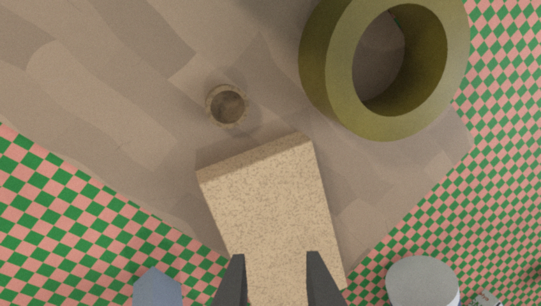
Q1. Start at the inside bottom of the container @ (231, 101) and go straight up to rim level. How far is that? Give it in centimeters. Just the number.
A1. 1

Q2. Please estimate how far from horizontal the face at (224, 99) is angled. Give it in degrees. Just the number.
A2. 0

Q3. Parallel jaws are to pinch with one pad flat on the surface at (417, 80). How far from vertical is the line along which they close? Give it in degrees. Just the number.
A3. 90

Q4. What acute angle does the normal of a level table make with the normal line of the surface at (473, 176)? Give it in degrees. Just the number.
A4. 0

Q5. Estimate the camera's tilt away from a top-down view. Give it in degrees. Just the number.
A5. 28

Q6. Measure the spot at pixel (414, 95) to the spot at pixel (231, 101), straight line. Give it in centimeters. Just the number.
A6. 14

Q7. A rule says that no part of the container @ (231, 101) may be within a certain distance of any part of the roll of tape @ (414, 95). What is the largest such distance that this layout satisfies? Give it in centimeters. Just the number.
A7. 5

